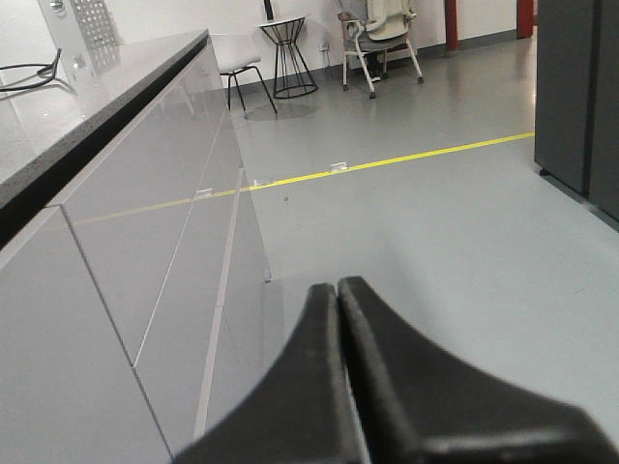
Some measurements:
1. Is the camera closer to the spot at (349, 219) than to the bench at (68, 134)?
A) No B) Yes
A
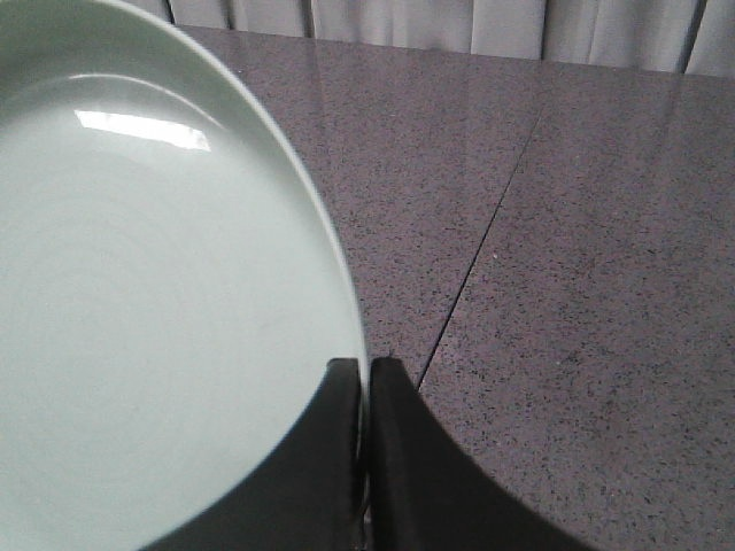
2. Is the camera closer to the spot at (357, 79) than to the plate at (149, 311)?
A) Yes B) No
B
